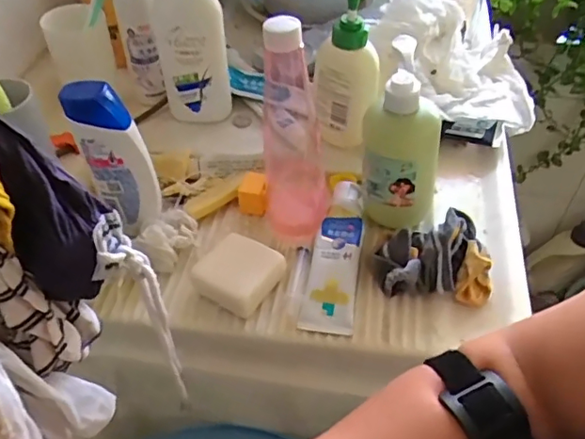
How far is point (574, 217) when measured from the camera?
1518mm

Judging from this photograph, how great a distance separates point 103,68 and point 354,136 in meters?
0.317

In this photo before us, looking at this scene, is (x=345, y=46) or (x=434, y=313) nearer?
(x=434, y=313)

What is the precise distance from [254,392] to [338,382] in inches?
3.38

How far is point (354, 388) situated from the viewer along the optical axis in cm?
49.3

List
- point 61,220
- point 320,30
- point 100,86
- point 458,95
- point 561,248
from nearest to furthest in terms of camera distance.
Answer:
1. point 61,220
2. point 100,86
3. point 458,95
4. point 320,30
5. point 561,248

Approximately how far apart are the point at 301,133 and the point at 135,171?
0.644ft

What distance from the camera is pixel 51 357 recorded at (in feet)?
1.003

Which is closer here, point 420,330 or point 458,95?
point 420,330

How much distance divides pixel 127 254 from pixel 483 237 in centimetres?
37.1

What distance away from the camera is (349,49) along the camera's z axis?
55.2 centimetres

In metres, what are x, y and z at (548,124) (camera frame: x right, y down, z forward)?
(0.618, -0.228, 1.319)

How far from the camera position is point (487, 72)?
2.269 feet

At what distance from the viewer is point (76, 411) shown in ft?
1.075

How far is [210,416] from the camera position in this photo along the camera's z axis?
563 mm

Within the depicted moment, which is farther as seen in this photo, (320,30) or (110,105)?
(320,30)

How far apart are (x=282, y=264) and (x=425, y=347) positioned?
0.472 feet

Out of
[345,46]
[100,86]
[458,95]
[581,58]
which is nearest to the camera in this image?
[100,86]

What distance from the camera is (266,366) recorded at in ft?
1.633

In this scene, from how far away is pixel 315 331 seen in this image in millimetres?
476

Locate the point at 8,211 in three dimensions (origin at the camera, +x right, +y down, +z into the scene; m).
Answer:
(-0.131, -0.004, 0.253)

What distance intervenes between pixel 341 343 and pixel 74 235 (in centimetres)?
26.2

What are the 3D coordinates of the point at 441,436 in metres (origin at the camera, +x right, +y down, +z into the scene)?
(0.079, 0.116, 0.292)
